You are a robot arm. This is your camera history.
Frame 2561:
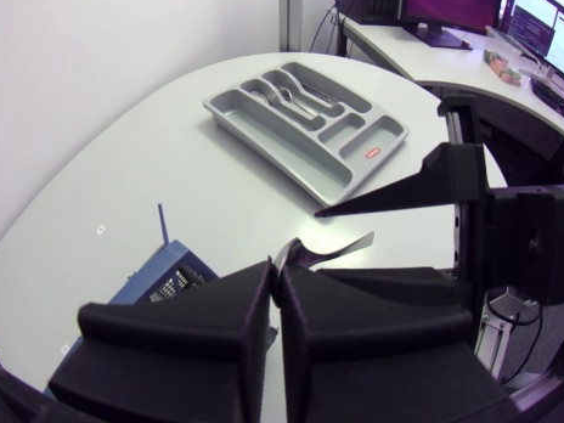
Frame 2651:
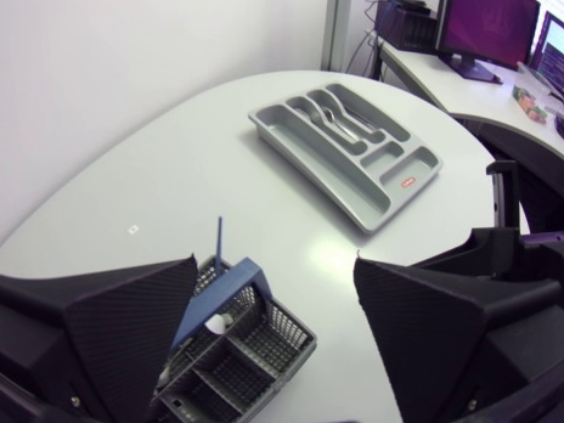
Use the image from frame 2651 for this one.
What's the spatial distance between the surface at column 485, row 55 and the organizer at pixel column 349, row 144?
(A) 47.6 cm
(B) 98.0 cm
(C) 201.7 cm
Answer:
(B) 98.0 cm
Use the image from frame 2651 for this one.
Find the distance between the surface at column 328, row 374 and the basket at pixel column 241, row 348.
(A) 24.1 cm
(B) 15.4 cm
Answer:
(B) 15.4 cm
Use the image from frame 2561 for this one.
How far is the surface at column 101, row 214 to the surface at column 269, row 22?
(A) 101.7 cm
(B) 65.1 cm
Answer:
(A) 101.7 cm
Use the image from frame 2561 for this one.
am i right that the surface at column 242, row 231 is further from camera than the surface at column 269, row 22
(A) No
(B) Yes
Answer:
(A) No
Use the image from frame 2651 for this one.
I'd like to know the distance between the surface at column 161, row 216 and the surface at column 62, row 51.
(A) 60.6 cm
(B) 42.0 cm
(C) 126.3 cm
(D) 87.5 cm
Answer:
(B) 42.0 cm
